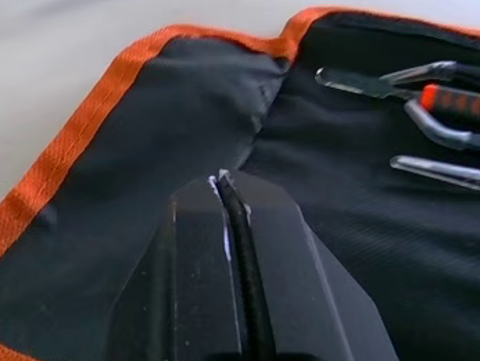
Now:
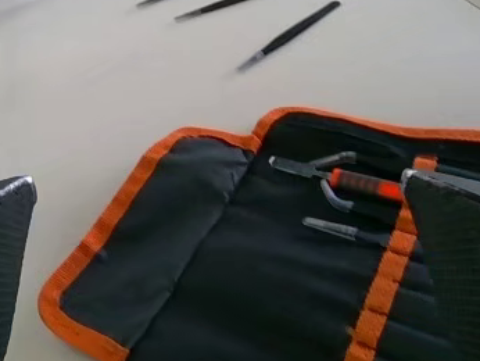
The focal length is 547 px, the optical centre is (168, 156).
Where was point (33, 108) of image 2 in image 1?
out of view
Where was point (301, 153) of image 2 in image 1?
[363, 65]
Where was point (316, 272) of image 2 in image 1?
[443, 245]
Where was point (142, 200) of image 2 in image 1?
[116, 126]
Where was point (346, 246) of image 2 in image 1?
[475, 201]
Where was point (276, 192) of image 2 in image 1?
[334, 120]
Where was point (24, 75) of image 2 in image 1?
out of view
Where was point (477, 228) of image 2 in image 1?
on the gripper
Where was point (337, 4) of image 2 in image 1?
out of view
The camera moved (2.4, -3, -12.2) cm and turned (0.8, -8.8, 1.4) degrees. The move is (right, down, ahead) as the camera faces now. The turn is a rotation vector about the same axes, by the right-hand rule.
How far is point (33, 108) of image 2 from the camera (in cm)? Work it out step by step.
In image 1: out of view, so can't triangulate
Depth by eye ≈ 40.5 cm
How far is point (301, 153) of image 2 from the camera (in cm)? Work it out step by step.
In image 1: (363, 65)
Lens distortion: small
Without the rotation = (363, 65) rotated by (-0.8, 8.8, -1.4) degrees = (461, 61)
Parallax in x = 461 − 301 = 160 px
Pixels from centre = 461 − 168 = 293 px
Depth = (focal length × move right − pixels from centre × move ahead) / parallax = (547 × 2.4 − 293 × (-12.2)) / 160 = (1312.8 − (-3574.6)) / 160 = 4887.4 / 160 = 30.5 cm
